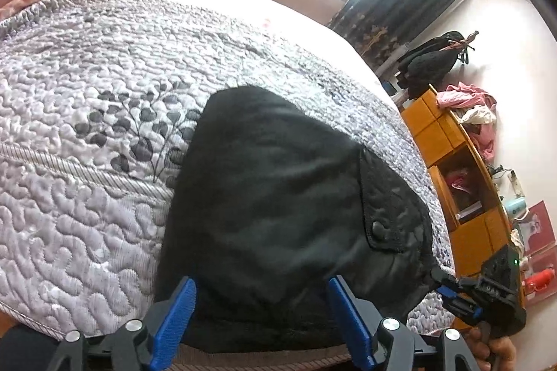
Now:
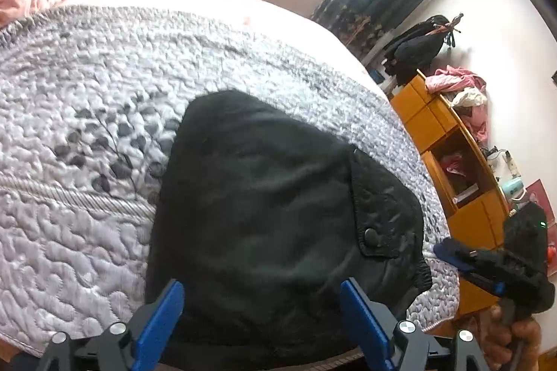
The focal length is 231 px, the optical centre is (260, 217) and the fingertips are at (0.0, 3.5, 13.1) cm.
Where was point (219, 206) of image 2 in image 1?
[236, 189]
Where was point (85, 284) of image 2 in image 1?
[95, 260]
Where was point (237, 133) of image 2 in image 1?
[256, 124]
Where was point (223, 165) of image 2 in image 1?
[241, 152]
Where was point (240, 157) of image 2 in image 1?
[258, 146]
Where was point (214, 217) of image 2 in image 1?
[231, 198]
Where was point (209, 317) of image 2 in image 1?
[223, 295]
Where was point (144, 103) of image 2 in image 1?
[167, 92]
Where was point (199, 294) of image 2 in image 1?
[213, 270]
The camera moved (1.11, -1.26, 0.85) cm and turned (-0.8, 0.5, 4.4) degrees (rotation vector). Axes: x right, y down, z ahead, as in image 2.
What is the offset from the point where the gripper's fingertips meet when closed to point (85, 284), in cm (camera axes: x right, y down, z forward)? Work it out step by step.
Same point in image 1: (95, 260)
Lens distortion: too large to triangulate
Estimated depth ≈ 15.1 cm
Right of the camera ≈ -15.3 cm
Down from the camera ≈ 5.9 cm
From the fingertips = (right, down, depth) − fingertips = (-15.3, 5.9, 15.1) − (0.0, 3.5, 13.1) = (-15.3, 2.4, 2.0) cm
Between the fingers? no
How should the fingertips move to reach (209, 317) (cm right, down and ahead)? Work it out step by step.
Same point in image 1: (223, 295)
Lens distortion: too large to triangulate
Estimated depth ≈ 13.3 cm
Right of the camera ≈ -3.2 cm
Down from the camera ≈ 6.4 cm
From the fingertips = (right, down, depth) − fingertips = (-3.2, 6.4, 13.3) − (0.0, 3.5, 13.1) = (-3.2, 2.9, 0.2) cm
Between the fingers? no
